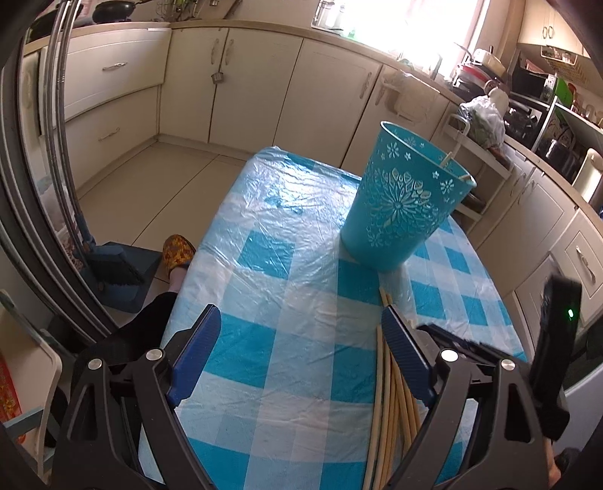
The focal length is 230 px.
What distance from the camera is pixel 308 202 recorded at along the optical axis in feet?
1.130

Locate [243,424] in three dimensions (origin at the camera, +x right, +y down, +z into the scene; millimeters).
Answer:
(-42, 134, 131)

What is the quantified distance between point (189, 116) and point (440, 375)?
1.415m

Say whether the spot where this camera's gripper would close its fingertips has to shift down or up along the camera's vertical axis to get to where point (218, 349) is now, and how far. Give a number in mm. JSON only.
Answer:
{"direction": "down", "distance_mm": 51}

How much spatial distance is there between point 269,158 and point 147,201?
746 mm

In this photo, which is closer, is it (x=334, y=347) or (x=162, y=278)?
(x=334, y=347)

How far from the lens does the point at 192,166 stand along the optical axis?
3.567ft

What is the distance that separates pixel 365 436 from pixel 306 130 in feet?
3.836

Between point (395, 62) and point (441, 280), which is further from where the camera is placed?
point (395, 62)

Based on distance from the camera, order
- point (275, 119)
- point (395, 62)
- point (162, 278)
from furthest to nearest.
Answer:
point (275, 119), point (395, 62), point (162, 278)

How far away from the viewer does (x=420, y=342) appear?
0.078 meters

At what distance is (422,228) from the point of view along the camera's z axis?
0.742ft

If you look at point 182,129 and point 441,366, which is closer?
point 441,366

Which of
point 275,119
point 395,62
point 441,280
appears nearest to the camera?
point 441,280

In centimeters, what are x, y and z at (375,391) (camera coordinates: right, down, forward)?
(7.0, 13.5, 17.6)

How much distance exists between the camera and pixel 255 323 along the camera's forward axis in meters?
0.195

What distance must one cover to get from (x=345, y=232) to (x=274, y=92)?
97.5cm

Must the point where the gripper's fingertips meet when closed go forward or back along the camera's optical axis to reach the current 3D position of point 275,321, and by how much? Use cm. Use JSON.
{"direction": "forward", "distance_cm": 7.1}

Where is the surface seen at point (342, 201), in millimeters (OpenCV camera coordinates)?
(70, -71, 375)

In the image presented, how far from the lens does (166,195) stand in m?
0.894

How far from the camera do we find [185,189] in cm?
95.5

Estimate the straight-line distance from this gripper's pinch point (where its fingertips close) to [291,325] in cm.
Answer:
8.2

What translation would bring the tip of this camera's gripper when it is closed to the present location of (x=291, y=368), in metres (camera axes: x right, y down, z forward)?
(-0.007, 0.069, 0.044)

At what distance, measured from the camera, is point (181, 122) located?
107.3 centimetres

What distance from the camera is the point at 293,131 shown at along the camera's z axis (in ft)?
3.498

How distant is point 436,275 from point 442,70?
167.8cm

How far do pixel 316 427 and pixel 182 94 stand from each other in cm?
141.7
